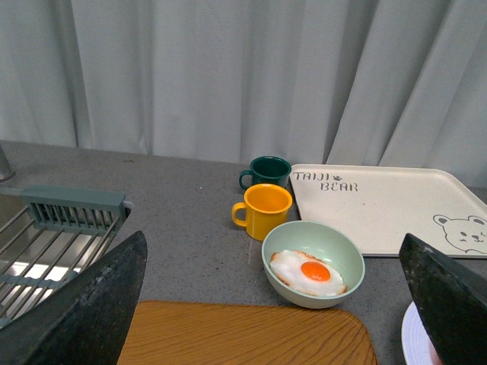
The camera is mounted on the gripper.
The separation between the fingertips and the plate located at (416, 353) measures 0.323 m.
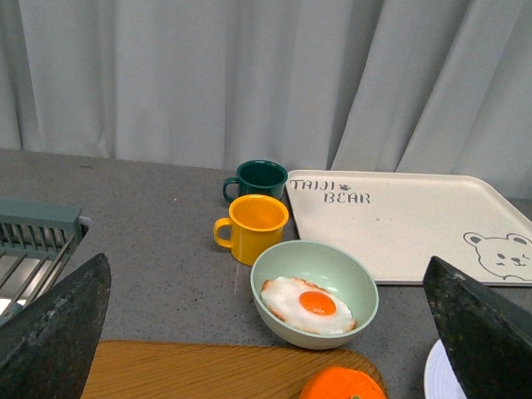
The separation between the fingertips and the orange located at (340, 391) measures 0.240 m.
